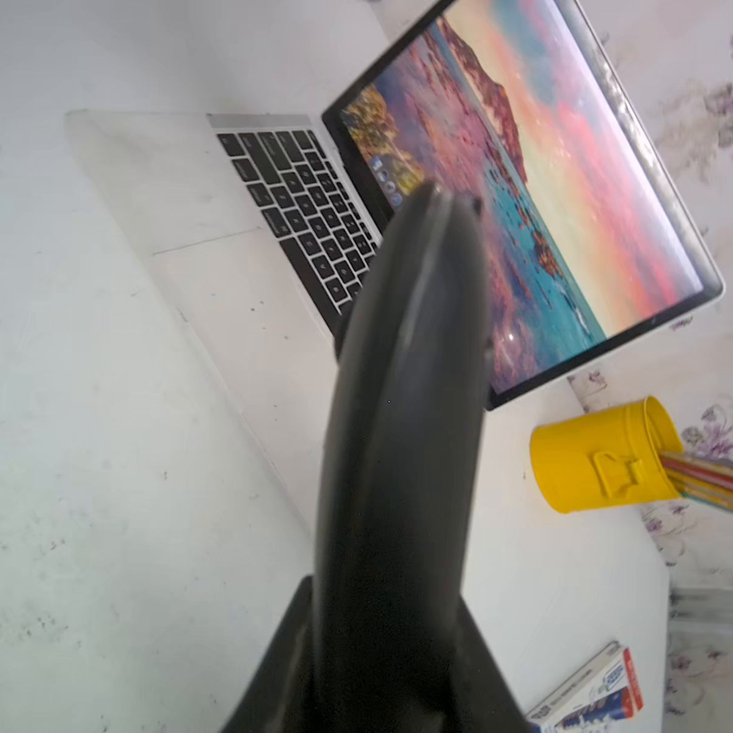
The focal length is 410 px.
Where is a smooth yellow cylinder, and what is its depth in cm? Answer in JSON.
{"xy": [595, 454], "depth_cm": 38.3}
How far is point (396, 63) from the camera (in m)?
0.35
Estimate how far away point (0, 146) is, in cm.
20.3
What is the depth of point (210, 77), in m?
0.31
